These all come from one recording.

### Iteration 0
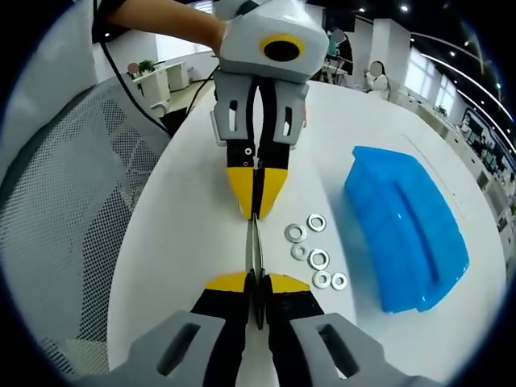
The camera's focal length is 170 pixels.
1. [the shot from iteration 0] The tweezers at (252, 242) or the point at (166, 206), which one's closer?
tweezers at (252, 242)
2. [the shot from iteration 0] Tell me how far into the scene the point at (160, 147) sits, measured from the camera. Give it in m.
0.239

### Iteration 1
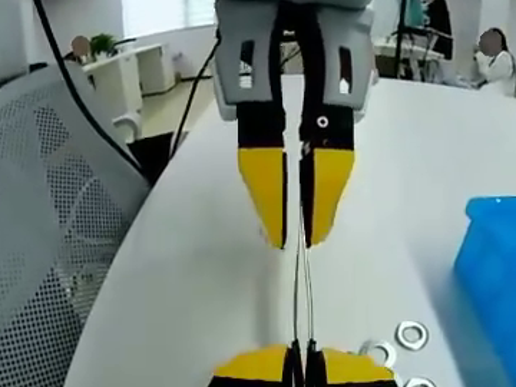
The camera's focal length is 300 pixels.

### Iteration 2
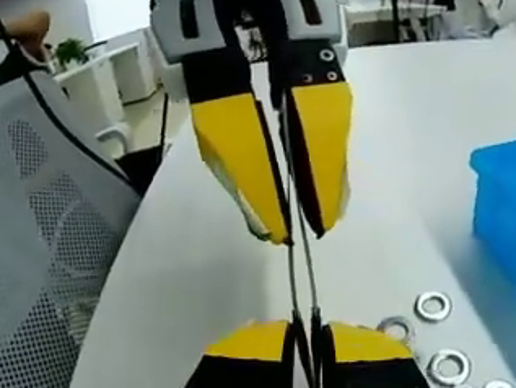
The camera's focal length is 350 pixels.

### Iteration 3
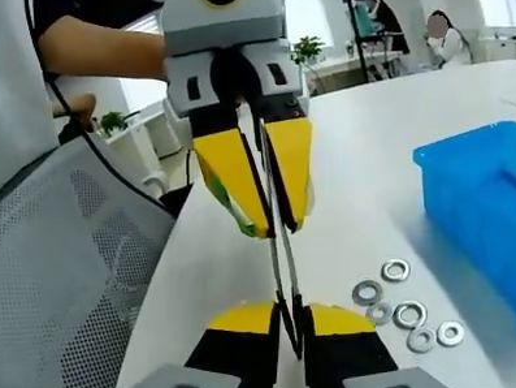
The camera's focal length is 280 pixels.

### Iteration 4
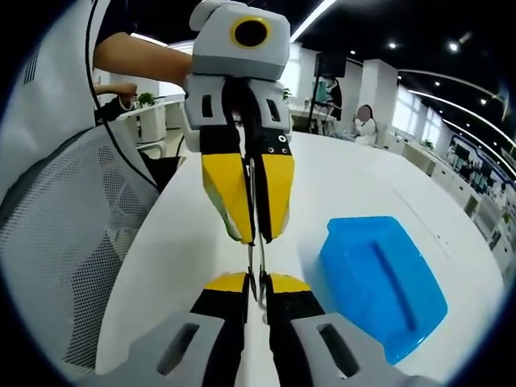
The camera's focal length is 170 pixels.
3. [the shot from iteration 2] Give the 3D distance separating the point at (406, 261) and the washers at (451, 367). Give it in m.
0.073
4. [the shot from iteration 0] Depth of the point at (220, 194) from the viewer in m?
0.175
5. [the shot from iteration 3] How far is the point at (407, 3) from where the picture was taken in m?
3.143
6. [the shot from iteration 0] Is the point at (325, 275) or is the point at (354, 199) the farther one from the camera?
point at (354, 199)
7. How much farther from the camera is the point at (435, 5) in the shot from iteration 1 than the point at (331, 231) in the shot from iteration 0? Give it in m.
1.503
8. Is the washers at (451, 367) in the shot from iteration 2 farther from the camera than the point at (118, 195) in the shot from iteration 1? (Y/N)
N
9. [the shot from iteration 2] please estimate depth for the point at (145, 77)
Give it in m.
3.843
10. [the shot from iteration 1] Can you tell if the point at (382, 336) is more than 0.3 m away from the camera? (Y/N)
N
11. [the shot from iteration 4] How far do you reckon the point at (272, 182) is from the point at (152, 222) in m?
0.208
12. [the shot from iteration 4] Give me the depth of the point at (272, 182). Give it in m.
0.089
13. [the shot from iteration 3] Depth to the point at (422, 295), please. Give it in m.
0.131
